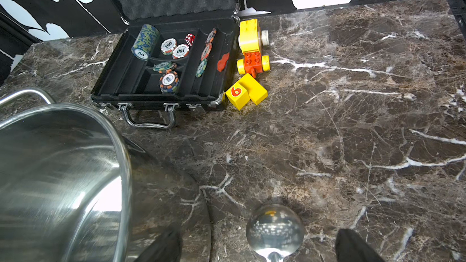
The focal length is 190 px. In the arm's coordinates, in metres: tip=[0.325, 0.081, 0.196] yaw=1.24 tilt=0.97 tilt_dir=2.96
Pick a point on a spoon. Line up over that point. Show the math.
Spoon: at (274, 230)
Where the gripper would land: (283, 237)
Error right in the picture ~ -0.010 m
Error up in the picture ~ 0.006 m
Picture right, in the arm's axes = (cos(yaw), sin(yaw)) = (cos(1.24), sin(1.24)) = (0.325, 0.946)
Picture up, in the arm's axes = (-sin(yaw), cos(yaw)) = (-0.946, 0.325)
Move = error right * picture right + error up * picture up = -0.010 * (0.325, 0.946) + 0.006 * (-0.946, 0.325) = (-0.009, -0.008) m
New position = tip + move = (0.325, 0.081) + (-0.009, -0.008) = (0.316, 0.073) m
Length of the move = sqrt((-0.009)**2 + (-0.008)**2) = 0.012 m
Lined up to begin with (within 0.02 m)? 0.012 < 0.02, so yes
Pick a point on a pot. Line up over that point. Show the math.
Pot: at (83, 198)
Where the gripper would land: (283, 237)
Error right in the picture ~ -0.301 m
Error up in the picture ~ 0.047 m
Picture right, in the arm's axes = (cos(yaw), sin(yaw)) = (cos(1.24), sin(1.24)) = (0.325, 0.946)
Picture up, in the arm's axes = (-sin(yaw), cos(yaw)) = (-0.946, 0.325)
Move = error right * picture right + error up * picture up = -0.301 * (0.325, 0.946) + 0.047 * (-0.946, 0.325) = (-0.142, -0.269) m
New position = tip + move = (0.325, 0.081) + (-0.142, -0.269) = (0.183, -0.188) m
Length of the move = sqrt((-0.142)**2 + (-0.269)**2) = 0.304 m
Lined up to begin with (within 0.02 m)? 0.304 >= 0.02, so no
